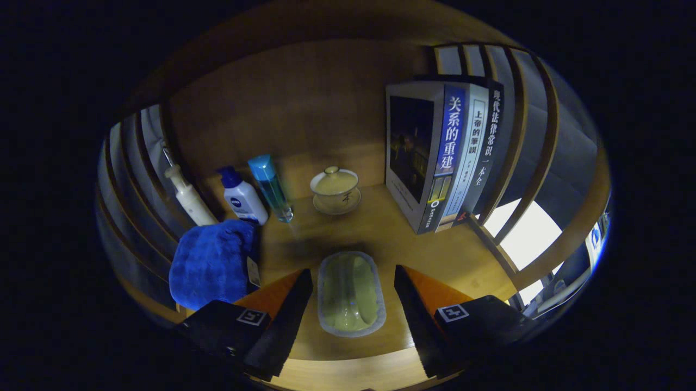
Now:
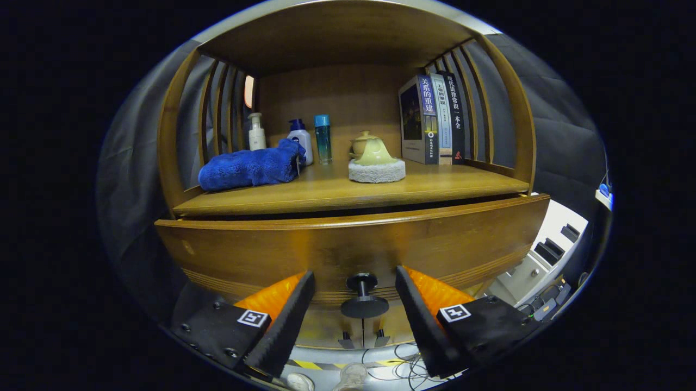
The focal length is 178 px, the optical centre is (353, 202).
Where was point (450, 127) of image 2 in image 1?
[467, 187]
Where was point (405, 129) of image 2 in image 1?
[394, 157]
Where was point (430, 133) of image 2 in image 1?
[435, 202]
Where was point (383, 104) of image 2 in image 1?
[359, 111]
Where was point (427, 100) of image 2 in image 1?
[447, 148]
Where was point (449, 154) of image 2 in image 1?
[451, 220]
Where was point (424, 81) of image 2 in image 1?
[454, 104]
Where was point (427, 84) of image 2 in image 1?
[458, 111]
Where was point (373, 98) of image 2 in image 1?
[343, 102]
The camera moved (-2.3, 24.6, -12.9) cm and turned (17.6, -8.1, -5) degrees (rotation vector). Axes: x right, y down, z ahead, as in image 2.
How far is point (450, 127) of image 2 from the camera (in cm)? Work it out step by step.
In image 1: (467, 187)
Lens distortion: too large to triangulate
Estimated depth ≈ 31.8 cm
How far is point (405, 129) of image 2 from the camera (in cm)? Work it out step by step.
In image 1: (394, 157)
Lens distortion: too large to triangulate
Estimated depth ≈ 44.2 cm
